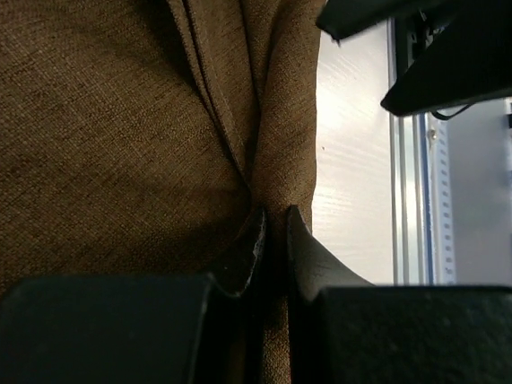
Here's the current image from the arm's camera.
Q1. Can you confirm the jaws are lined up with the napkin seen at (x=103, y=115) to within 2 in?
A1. no

